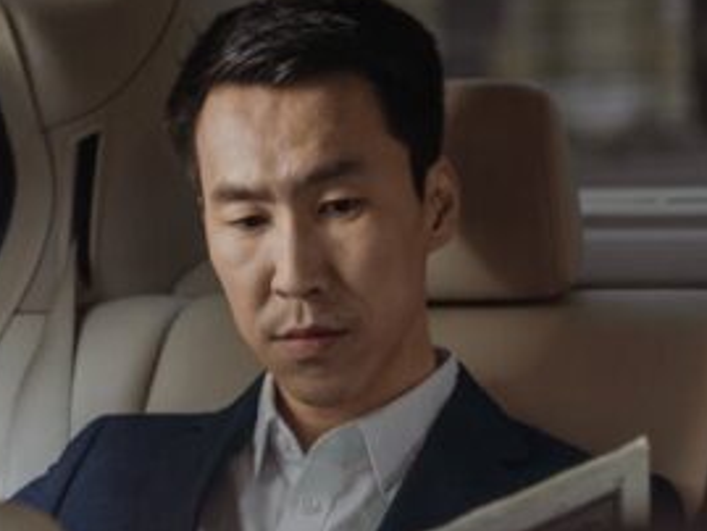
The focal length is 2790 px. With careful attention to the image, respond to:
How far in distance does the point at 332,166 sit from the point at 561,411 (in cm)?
35

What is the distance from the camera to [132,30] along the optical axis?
2.82 meters

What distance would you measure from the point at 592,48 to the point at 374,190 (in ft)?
3.16

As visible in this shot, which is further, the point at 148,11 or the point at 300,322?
the point at 148,11

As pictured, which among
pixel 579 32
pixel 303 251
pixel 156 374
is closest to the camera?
pixel 303 251

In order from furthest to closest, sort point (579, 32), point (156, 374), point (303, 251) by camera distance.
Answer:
point (579, 32), point (156, 374), point (303, 251)

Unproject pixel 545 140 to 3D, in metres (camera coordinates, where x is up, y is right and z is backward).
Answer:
(0.11, 0.17, -2.41)

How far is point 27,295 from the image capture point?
291 cm

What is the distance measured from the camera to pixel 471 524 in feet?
5.79

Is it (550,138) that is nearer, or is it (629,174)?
(550,138)

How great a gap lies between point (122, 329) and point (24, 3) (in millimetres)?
1270

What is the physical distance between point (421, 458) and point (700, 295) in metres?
0.45

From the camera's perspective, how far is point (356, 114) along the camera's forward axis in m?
2.27

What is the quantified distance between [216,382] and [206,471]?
252 mm

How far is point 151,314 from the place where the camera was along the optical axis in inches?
110

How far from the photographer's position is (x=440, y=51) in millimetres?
2409

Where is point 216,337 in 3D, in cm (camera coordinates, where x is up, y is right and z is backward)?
(-7, -13, -264)

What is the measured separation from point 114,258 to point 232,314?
1.76 feet

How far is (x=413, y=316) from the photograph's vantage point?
90.1 inches

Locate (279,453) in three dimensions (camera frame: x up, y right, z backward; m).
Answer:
(-0.15, -0.06, -2.28)

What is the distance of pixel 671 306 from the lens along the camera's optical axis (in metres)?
2.54

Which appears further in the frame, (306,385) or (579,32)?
(579,32)

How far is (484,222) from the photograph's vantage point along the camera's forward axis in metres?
2.44
